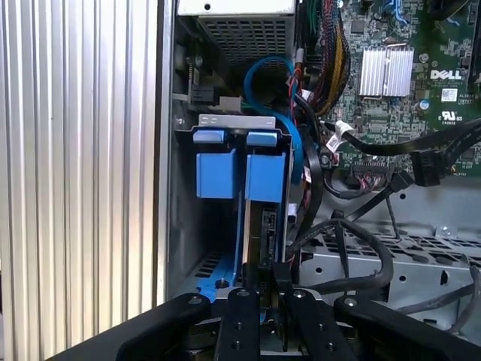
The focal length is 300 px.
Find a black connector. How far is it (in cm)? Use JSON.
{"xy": [428, 162], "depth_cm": 11.4}
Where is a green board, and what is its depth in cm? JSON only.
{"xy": [383, 120], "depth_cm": 28.2}
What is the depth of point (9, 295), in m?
0.390
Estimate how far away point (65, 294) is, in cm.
37.6
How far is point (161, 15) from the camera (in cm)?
15.5
